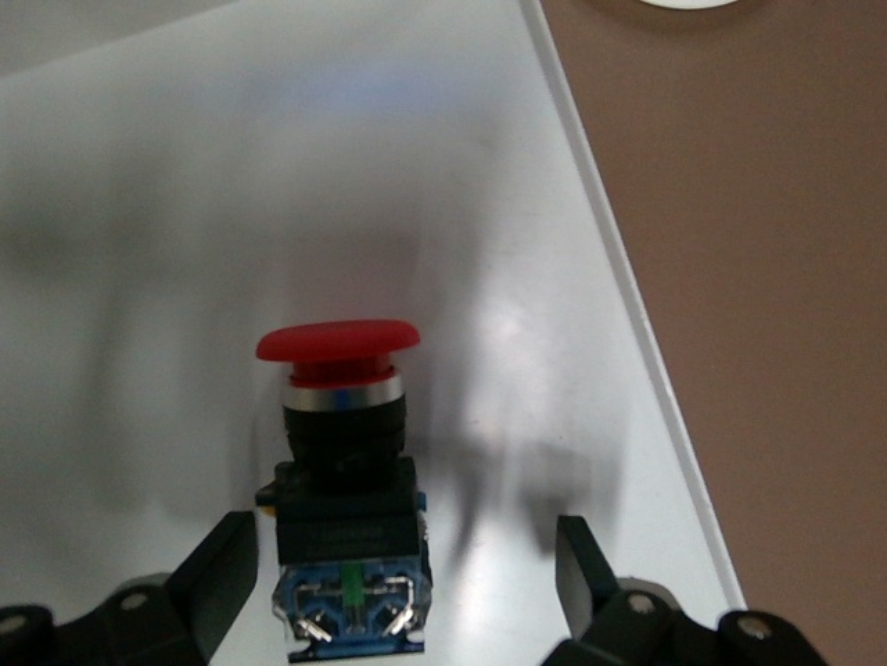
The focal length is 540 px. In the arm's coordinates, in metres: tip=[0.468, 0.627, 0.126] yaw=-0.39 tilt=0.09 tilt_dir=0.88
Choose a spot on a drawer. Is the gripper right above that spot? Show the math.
Drawer: pixel (168, 208)
Where the gripper would land: (411, 530)
Offset right in the picture ≈ -0.070 m
Offset up in the picture ≈ 0.098 m
Picture right, in the arm's axes = (cos(yaw), sin(yaw)) = (cos(-0.39), sin(-0.39)) = (0.925, -0.380)
Picture up, in the arm's axes = (-sin(yaw), cos(yaw)) = (0.380, 0.925)
Move = offset right · picture right + offset up · picture up = -0.070 · (0.925, -0.380) + 0.098 · (0.380, 0.925) = (-0.028, 0.117) m
New position = tip + move = (0.468, 0.627) + (-0.028, 0.117) = (0.440, 0.744) m
Length of the move = √((-0.028)² + 0.117²) = 0.120 m
Lined up (within 0.02 m)? 0.120 ≥ 0.02, so no
